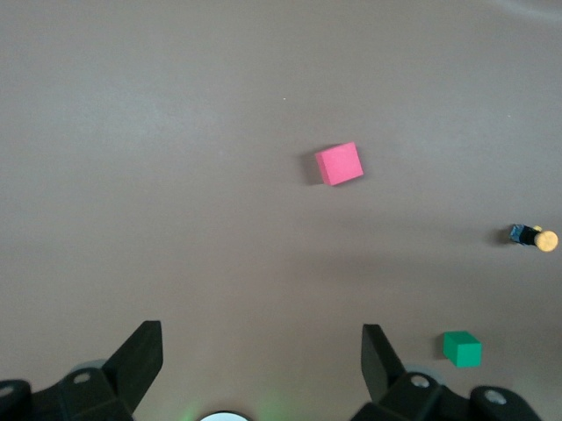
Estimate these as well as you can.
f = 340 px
If x increases rightward in the image, is the image x of the pink cube at (338, 161) minus the image x of the green cube at (461, 346) positive or negative?
Answer: Negative.
If a pointer landed on the green cube at (461, 346) when it was meant for the pink cube at (338, 161), which direction would correct it, right or left?
Answer: Left.
If the picture were mirrored top-to-bottom, would the green cube at (461, 346) then sit nearer the top edge than the pink cube at (338, 161)?
Answer: Yes.
